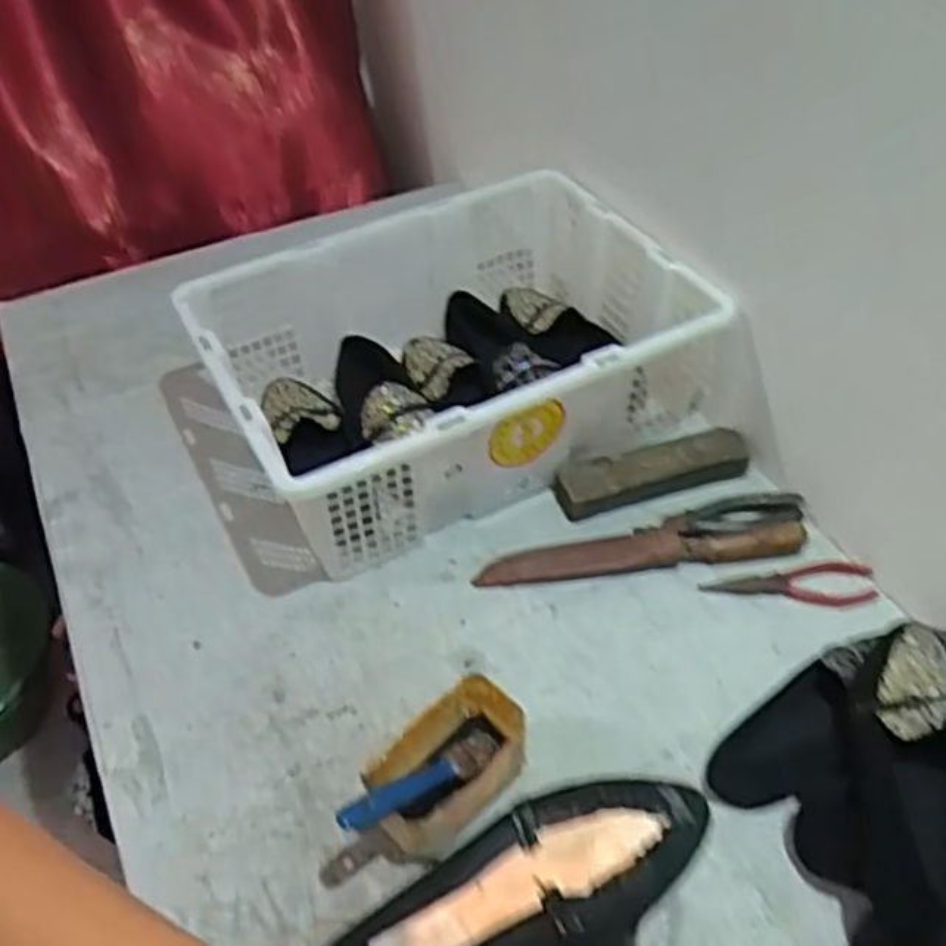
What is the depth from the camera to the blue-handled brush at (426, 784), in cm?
67.5
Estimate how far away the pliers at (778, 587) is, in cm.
85.8
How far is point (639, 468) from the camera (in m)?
0.917
